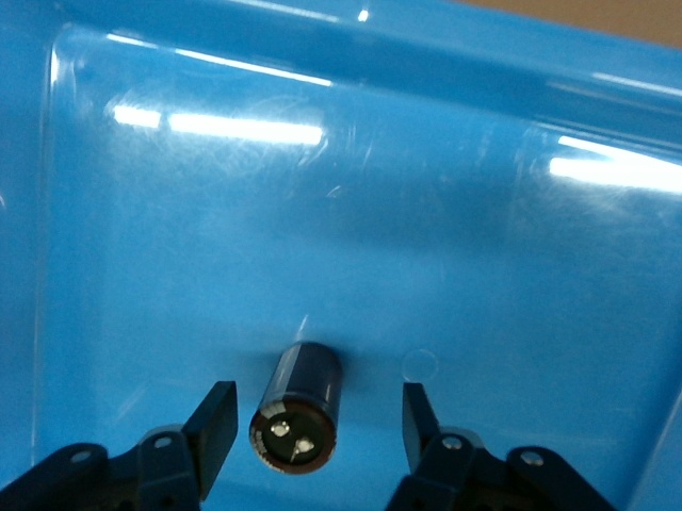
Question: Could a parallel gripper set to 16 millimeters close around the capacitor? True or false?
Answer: False

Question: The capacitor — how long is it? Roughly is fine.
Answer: 51 millimeters

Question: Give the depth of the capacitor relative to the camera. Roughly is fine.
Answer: 140 millimeters

